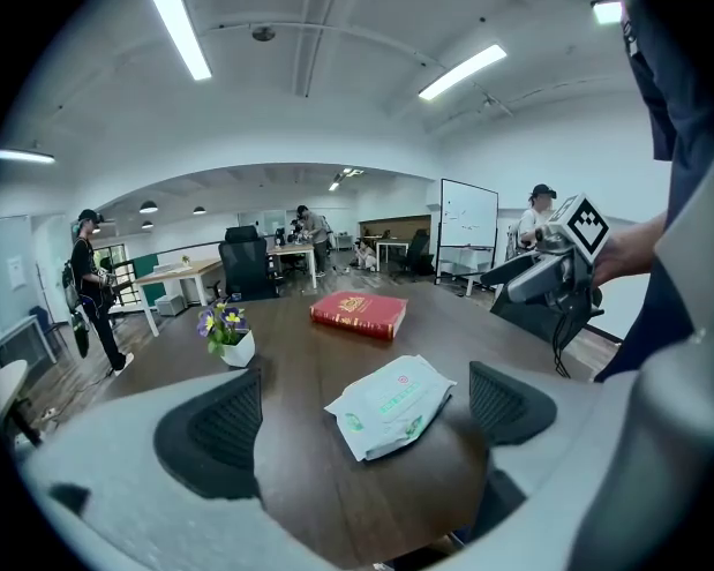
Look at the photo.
The depth of the point at (388, 228) is 5.38 meters.
The straight-line distance between the point at (261, 286) and the point at (486, 148) is 4.13 meters.
In this image, the depth of the point at (261, 286) is roughly 1.77 meters.
Comparing the point at (486, 148) with the point at (337, 210), the nearer to the camera is the point at (486, 148).
The z-distance from the camera to the point at (219, 260) is 2.13 meters.
The camera is separated from the point at (342, 207) by 5.62 meters.
The distance separating the point at (455, 182) and the point at (337, 210) is roughly 4.28 meters.
Measured from the camera, the point at (455, 182) is 1.98 meters away.
